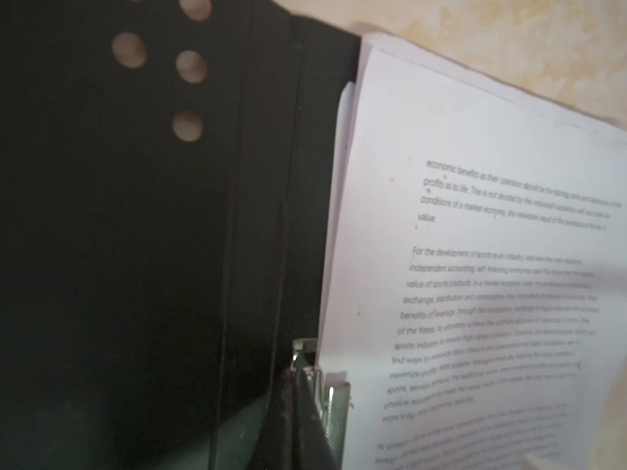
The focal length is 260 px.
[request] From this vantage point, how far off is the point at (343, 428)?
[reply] 111 mm
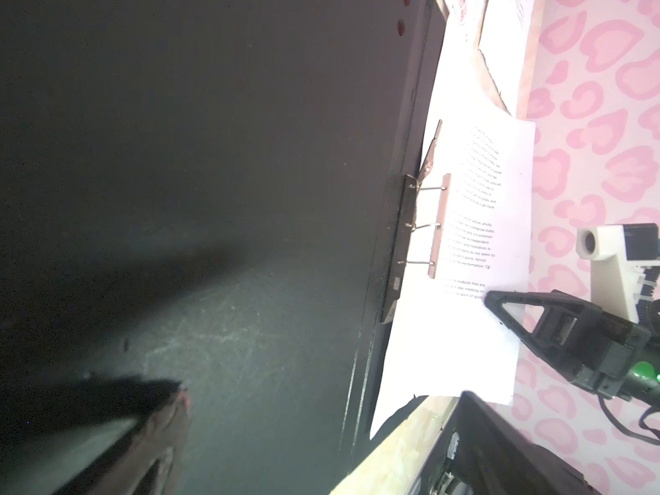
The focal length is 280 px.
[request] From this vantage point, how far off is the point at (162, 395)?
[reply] 77 mm
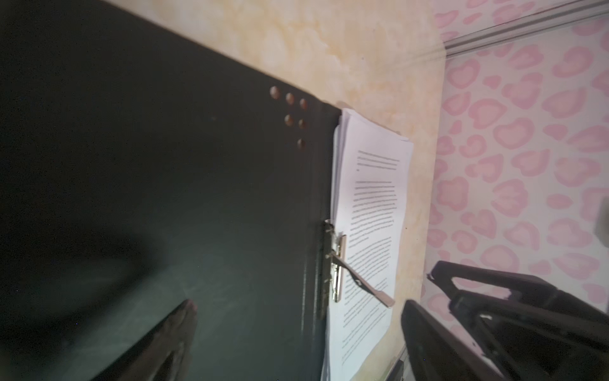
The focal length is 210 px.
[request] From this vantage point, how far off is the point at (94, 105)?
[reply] 85 mm
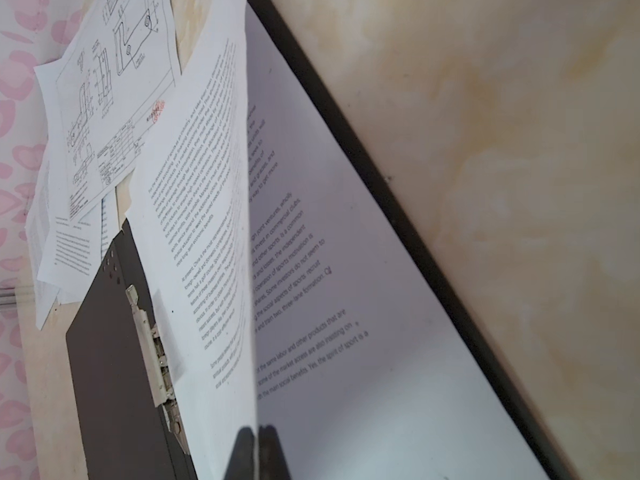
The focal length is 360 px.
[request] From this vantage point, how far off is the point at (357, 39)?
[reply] 169 mm
